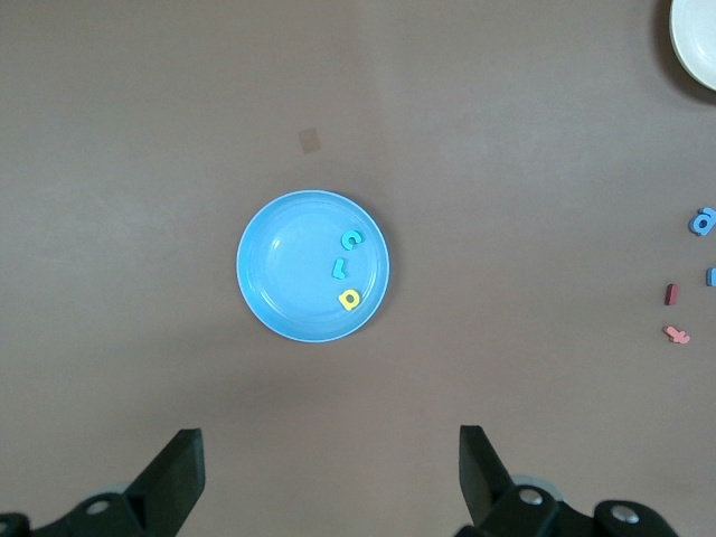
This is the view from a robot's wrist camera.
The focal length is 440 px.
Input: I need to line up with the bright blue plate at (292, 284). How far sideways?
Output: 8.2 centimeters to the left, roughly.
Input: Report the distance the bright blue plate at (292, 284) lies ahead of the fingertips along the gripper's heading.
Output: Looks like 41.6 centimeters.
